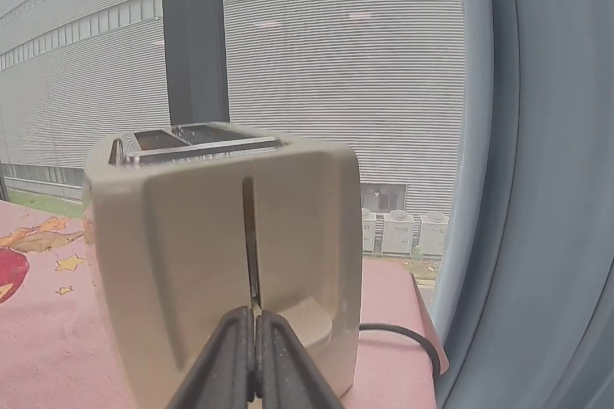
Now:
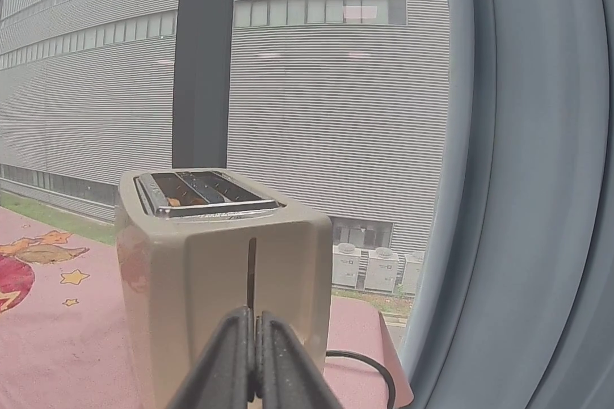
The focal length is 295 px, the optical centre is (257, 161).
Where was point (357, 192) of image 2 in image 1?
[371, 160]
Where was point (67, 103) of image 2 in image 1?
[63, 96]
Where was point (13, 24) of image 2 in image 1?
[5, 25]
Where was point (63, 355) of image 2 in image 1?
[52, 351]
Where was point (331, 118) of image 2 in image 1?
[337, 82]
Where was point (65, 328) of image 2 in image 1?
[57, 320]
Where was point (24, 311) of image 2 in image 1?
[15, 304]
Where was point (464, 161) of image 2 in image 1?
[485, 113]
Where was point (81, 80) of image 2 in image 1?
[76, 71]
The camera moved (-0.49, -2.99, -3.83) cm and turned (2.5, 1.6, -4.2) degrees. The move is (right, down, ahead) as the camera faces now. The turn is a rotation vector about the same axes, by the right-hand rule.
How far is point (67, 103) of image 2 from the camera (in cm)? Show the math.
Match in image 1: (63, 96)
Lens distortion: too large to triangulate
Depth ≈ 94.7 cm
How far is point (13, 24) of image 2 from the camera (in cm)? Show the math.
Match in image 1: (5, 25)
Lens distortion: too large to triangulate
Depth ≈ 108.9 cm
